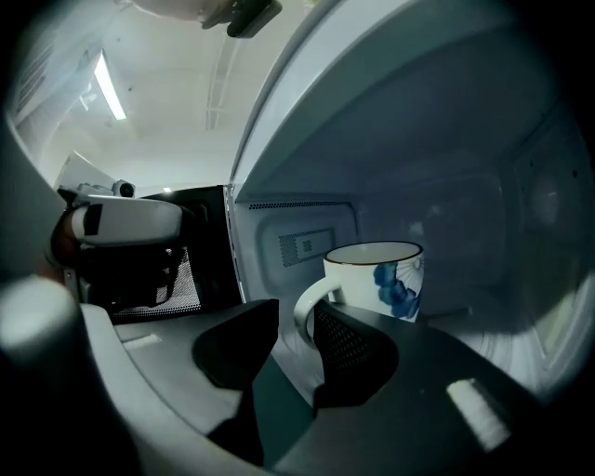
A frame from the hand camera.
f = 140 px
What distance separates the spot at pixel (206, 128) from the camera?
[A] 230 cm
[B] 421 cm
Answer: A
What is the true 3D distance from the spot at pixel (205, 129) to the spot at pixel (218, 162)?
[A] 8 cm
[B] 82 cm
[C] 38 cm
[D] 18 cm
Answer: B
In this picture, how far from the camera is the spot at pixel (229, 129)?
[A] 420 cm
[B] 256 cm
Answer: B
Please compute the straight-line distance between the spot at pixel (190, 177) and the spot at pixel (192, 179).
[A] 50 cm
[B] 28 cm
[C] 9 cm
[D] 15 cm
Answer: C
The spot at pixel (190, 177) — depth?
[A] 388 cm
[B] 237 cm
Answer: B
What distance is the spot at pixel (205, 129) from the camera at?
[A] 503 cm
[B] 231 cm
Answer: B
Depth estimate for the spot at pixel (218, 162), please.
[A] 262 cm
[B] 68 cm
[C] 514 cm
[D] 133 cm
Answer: A
